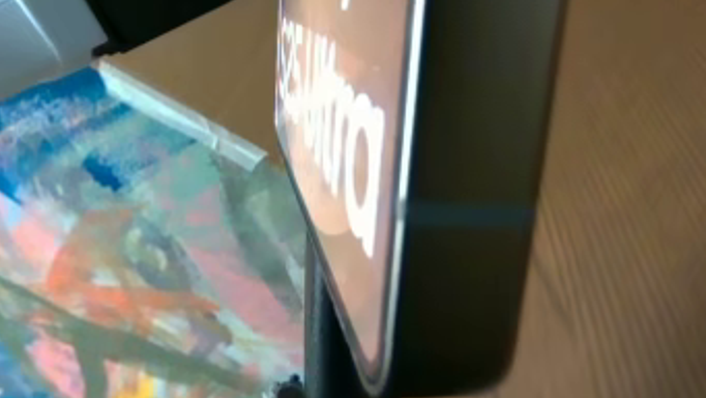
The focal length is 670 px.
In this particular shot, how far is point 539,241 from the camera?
487mm

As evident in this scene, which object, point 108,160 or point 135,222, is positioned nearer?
point 108,160

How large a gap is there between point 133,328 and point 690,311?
954 mm

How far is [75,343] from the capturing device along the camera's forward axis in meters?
1.15

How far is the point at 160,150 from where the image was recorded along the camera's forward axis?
0.90m

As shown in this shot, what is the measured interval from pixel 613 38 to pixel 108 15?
0.44 metres

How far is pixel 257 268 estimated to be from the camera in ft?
3.37

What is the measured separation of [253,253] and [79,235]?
0.873ft

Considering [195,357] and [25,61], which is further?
[195,357]

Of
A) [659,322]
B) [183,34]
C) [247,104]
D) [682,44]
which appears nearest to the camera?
[659,322]

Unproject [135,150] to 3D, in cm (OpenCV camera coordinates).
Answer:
(-29.9, -6.7, 90.4)

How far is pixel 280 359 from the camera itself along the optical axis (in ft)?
3.79

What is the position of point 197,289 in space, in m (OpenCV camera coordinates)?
(-0.247, 0.143, 1.056)

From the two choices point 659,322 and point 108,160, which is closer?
point 659,322

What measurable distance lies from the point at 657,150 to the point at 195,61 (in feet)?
1.87

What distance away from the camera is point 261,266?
3.363 feet

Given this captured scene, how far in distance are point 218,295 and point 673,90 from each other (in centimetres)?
78.5

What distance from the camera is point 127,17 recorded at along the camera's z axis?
187 millimetres

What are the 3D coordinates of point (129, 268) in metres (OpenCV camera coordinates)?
(-0.351, 0.109, 1.036)

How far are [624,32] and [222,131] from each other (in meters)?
0.53

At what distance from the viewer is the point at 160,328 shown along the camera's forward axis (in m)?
1.12

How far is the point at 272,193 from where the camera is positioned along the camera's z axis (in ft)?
3.09

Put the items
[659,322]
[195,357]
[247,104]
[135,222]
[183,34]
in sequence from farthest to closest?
[195,357]
[135,222]
[247,104]
[183,34]
[659,322]
